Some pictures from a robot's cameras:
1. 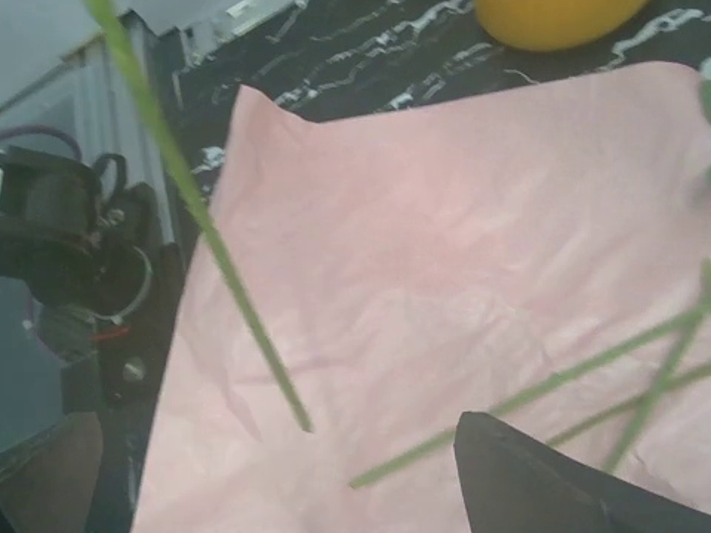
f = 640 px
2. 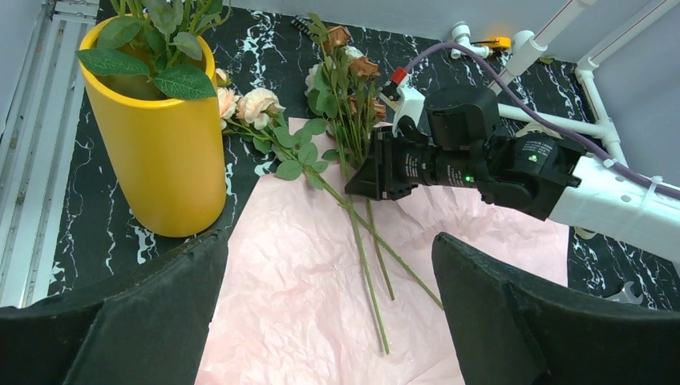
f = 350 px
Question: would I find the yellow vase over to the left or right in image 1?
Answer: right

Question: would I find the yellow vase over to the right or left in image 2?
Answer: left

